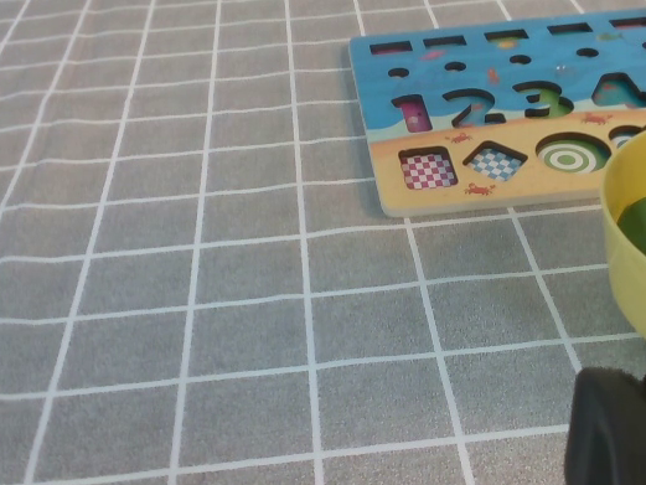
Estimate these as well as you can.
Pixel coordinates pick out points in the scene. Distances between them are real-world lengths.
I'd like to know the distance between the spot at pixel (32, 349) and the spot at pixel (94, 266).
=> Just about 5.5 cm.
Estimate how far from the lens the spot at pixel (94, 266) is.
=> Roughly 37.1 cm from the viewpoint.
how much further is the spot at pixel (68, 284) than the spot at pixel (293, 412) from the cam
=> My estimate is 7.4 cm.
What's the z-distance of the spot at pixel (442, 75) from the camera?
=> I'd say 47.6 cm.
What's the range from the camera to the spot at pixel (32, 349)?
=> Its depth is about 33.1 cm.
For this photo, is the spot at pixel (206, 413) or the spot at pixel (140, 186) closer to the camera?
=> That's the spot at pixel (206, 413).
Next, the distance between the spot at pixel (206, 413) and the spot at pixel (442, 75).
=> It comes to 27.8 cm.
